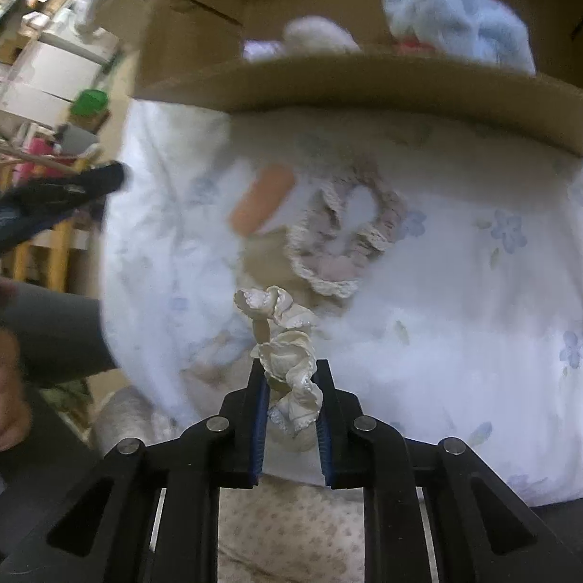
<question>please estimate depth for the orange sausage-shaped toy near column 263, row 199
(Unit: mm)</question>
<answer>184 mm</answer>
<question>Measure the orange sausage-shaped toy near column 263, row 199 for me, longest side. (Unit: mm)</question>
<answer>56 mm</answer>
